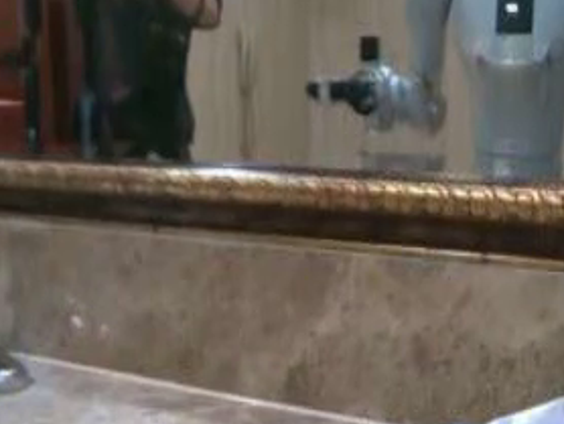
How far does the camera sit from point (384, 402)?
=> From the lens, point (384, 402) is about 0.61 m away.
Depth to point (299, 205), please.
=> The estimated depth of point (299, 205) from the camera is 0.63 m.
how far away is point (159, 128) from the camera in this shot
=> In this image, the depth of point (159, 128) is roughly 1.91 m.
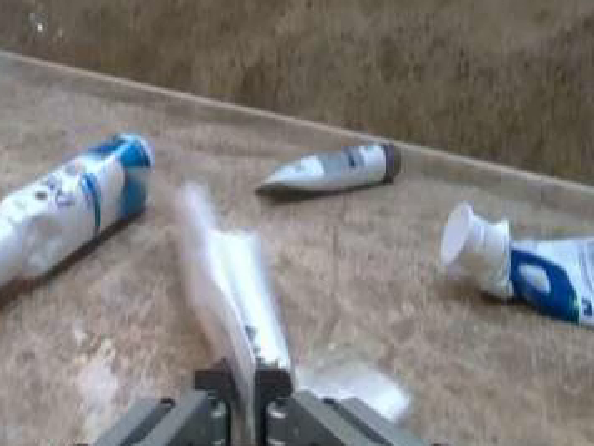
How far does the camera sit from the small tube seen at (333, 170)?
=> From the lens, the small tube seen at (333, 170) is about 0.40 m away.
Depth to point (268, 32), please.
=> The estimated depth of point (268, 32) from the camera is 0.51 m.
how far away is point (381, 205) from the camera in this shot
=> In this image, the depth of point (381, 205) is roughly 0.41 m.
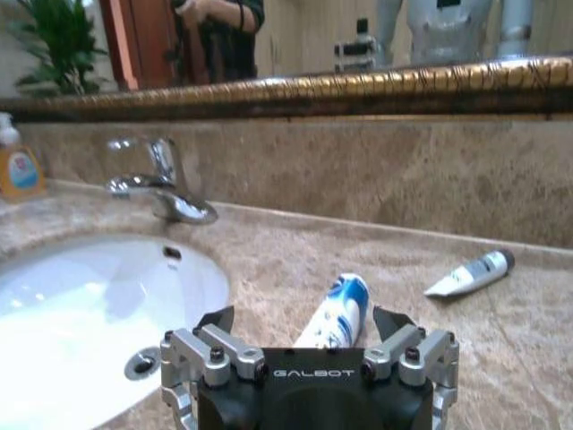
How far does the camera sit from the white-blue tube seen at (338, 309)?
=> From the lens, the white-blue tube seen at (338, 309) is about 0.25 m away.
Depth to the smaller white tube seen at (470, 273), please.
=> The estimated depth of the smaller white tube seen at (470, 273) from the camera is 0.32 m.
how far away is point (446, 132) from the camera in this shot
=> In this image, the depth of point (446, 132) is roughly 0.40 m.
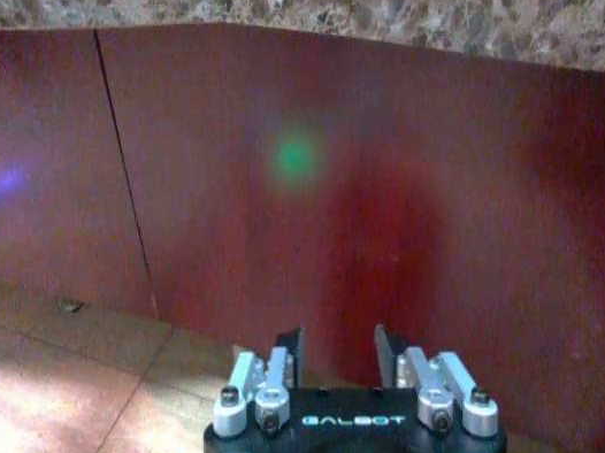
How far does the camera sit from the dark red cabinet panel seen at (411, 230)?
=> From the lens, the dark red cabinet panel seen at (411, 230) is about 0.45 m away.
Depth to point (171, 373), please.
=> The estimated depth of point (171, 373) from the camera is 0.85 m.
how far away is point (434, 168) from the camera in this shot
=> In this image, the depth of point (434, 168) is roughly 0.41 m.
